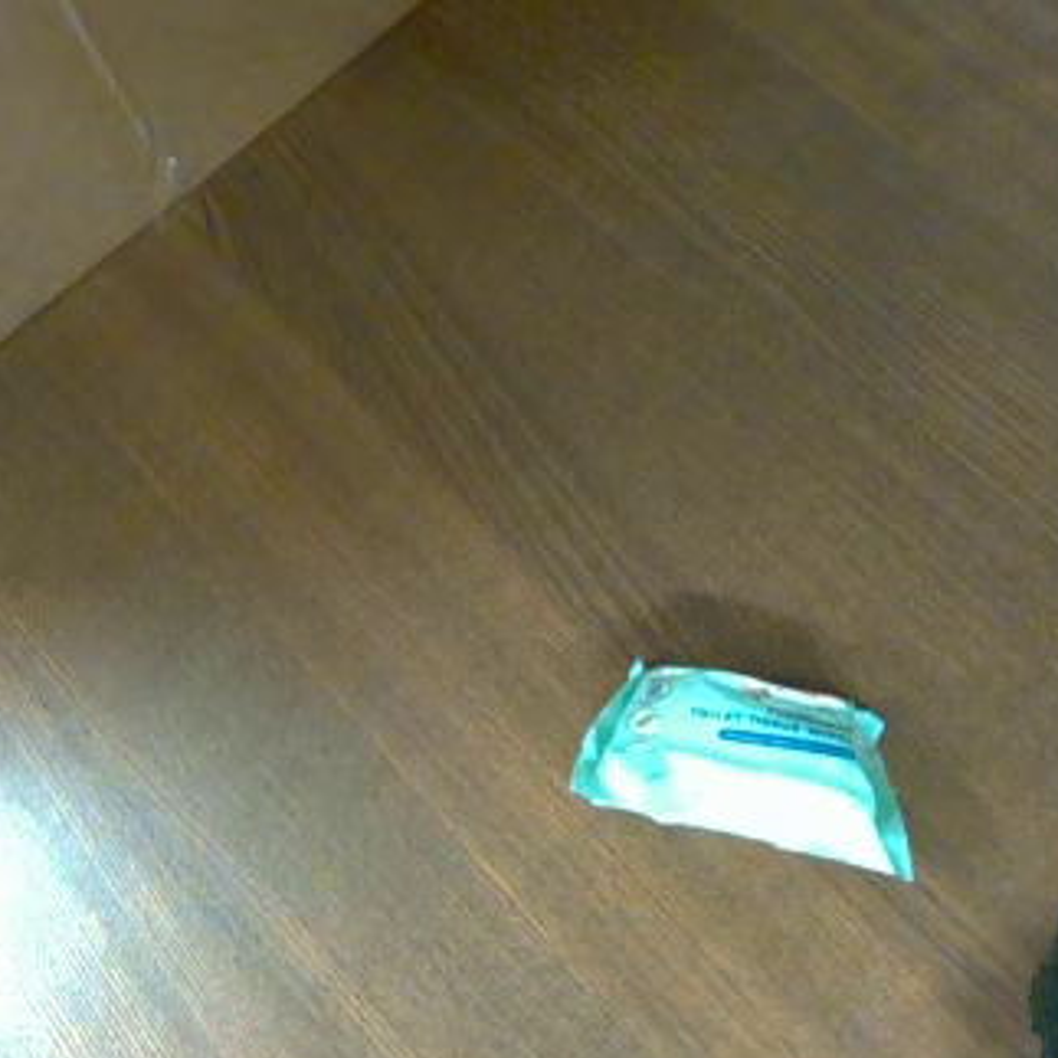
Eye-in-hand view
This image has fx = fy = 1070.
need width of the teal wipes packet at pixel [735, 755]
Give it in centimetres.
Best guess: 5.9 cm.

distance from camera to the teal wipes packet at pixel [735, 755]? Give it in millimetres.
Close to 390 mm.

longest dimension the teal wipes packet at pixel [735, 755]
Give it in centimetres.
around 11.2 cm

